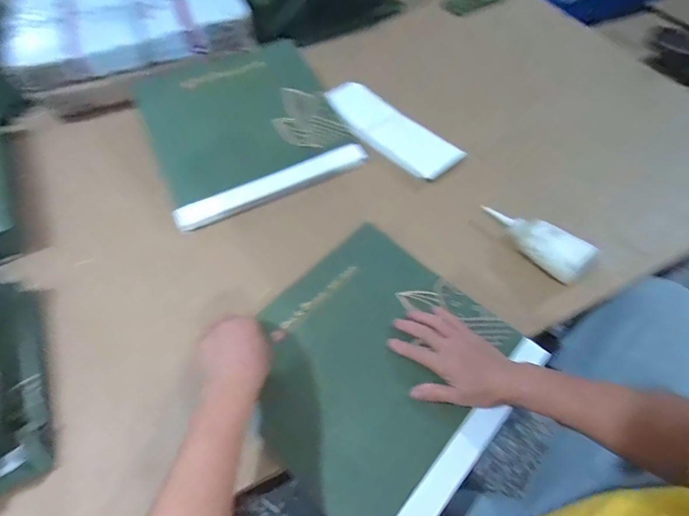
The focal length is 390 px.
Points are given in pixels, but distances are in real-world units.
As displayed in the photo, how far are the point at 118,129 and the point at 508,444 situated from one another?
1188 millimetres

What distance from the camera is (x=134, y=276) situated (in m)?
0.578

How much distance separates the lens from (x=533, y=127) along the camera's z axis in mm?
621

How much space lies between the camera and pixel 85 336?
1.799 feet

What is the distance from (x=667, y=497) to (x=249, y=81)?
0.731 m

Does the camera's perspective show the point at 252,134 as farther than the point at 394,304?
Yes

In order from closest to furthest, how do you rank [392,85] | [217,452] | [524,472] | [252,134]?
[217,452]
[252,134]
[392,85]
[524,472]

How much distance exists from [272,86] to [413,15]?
0.272 meters

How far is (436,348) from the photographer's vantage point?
49.1cm

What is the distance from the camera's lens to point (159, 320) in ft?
1.868

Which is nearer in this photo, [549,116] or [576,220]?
[549,116]

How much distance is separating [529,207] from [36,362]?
863 mm

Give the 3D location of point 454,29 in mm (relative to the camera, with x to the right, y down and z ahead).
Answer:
(170, -351, 594)

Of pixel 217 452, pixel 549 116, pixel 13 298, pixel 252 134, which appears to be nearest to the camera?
pixel 217 452

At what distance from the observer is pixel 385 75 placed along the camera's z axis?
812 millimetres

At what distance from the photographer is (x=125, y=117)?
0.747m

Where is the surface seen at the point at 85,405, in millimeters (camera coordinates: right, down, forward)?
(-341, 195, 517)

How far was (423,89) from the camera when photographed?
2.456 ft

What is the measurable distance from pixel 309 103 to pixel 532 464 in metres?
1.044

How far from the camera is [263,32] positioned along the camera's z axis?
0.828 m

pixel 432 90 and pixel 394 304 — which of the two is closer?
pixel 394 304

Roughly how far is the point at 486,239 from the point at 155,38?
2.249 feet

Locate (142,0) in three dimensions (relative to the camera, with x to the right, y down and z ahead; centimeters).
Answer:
(-39.6, -50.7, 76.6)
